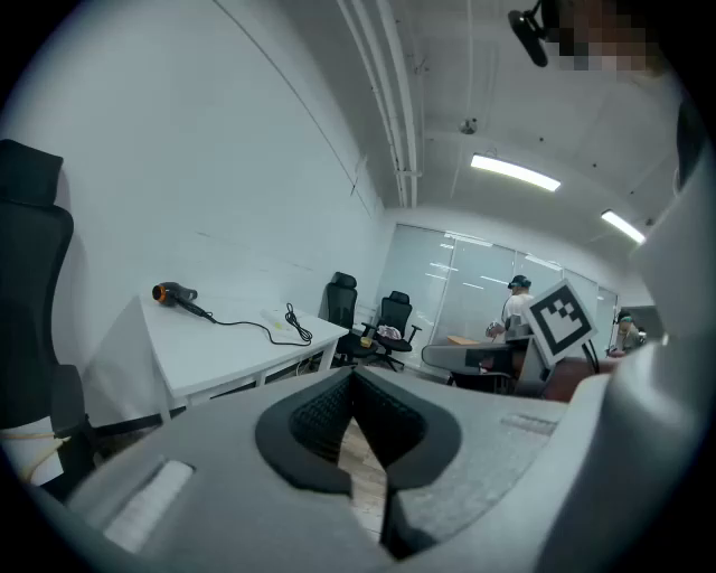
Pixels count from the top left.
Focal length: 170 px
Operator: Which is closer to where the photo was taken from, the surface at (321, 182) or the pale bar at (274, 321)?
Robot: Measured from the camera, the closer of the surface at (321, 182) and the pale bar at (274, 321) is the pale bar at (274, 321).
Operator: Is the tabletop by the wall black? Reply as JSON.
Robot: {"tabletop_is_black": false, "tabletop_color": "white"}
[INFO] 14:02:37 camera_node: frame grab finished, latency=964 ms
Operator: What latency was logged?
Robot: 964 ms
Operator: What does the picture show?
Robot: A fisheye view past a gripper's dark jaws shows an office-like room with a hair dryer on a white table, black office chairs, glass panels and people in the background.
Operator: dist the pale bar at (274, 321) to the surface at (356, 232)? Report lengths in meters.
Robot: Between the pale bar at (274, 321) and the surface at (356, 232), the distance is 1.77 metres.
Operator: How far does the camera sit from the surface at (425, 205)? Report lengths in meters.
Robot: From where the picture was taken, the surface at (425, 205) is about 2.92 metres away.
